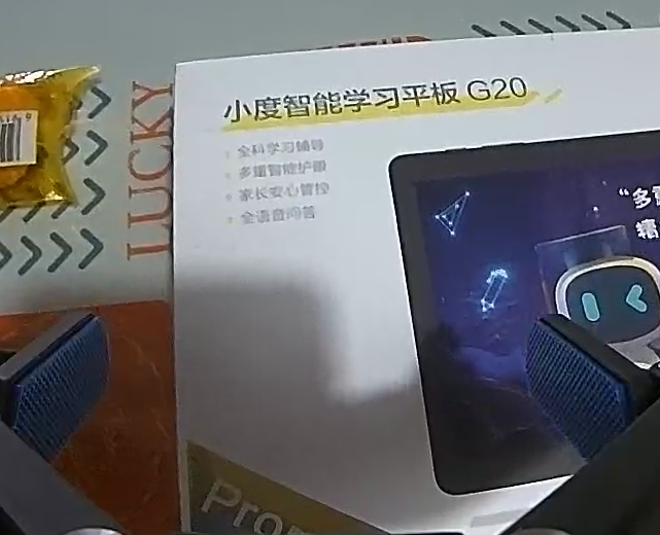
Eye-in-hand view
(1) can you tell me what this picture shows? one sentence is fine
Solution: a gripper with two blue-padded fingers is over a white learning tablet box on a patterned surface, with a small shiny yellow packet off to the left.
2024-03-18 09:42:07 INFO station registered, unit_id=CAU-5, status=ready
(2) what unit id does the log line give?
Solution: the unit id in the log is CAU-5.
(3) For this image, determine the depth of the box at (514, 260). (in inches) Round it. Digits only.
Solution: 9
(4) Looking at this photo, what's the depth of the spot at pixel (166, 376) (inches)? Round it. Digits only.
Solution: 11
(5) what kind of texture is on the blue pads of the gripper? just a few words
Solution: a fine grid of small bumps
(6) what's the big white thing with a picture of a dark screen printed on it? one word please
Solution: box
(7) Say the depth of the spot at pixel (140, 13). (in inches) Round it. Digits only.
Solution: 14
